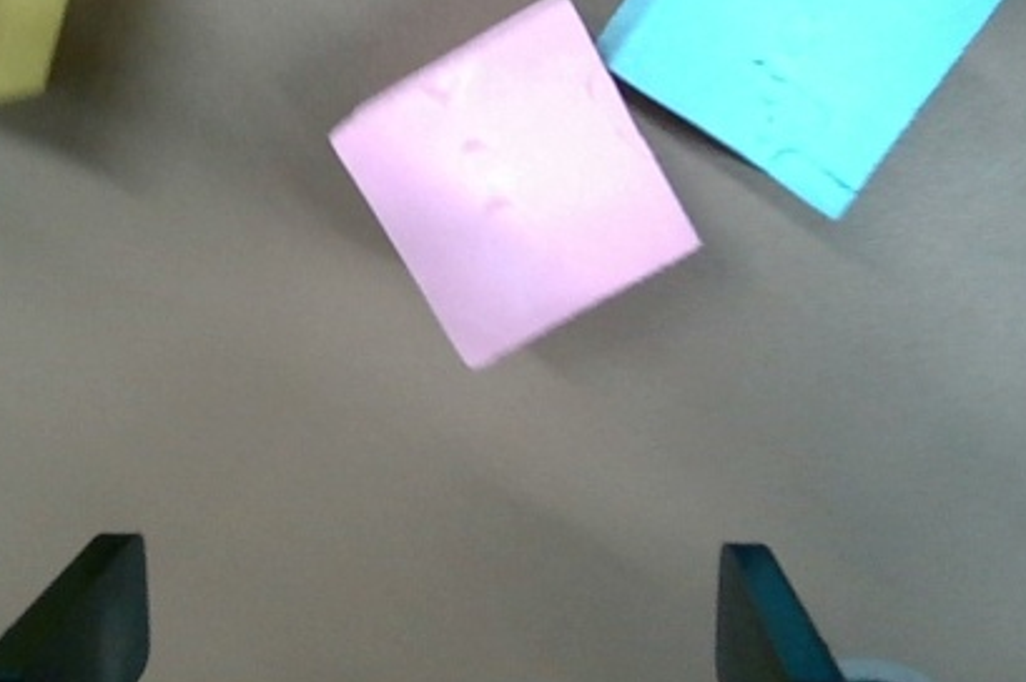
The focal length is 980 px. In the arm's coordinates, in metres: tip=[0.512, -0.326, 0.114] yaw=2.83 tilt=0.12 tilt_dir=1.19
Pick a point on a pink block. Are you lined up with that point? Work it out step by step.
Pink block: at (513, 179)
Going straight down, the gripper lands at: (463, 351)
Offset right in the image ≈ 0.014 m
Offset up in the image ≈ 0.060 m
Image right, in the arm's axes = (cos(yaw), sin(yaw)) = (cos(2.83), sin(2.83)) = (-0.952, 0.307)
Image up, in the arm's axes = (-sin(yaw), cos(yaw)) = (-0.307, -0.952)
Move = offset right × image right + offset up × image up = 0.014 × (-0.952, 0.307) + 0.060 × (-0.307, -0.952) = (-0.032, -0.053) m
New position = tip + move = (0.512, -0.326) + (-0.032, -0.053) = (0.480, -0.379) m
Distance to move = √((-0.032)² + (-0.053)²) = 0.062 m
Lined up (within 0.02 m)? 0.062 ≥ 0.02, so no
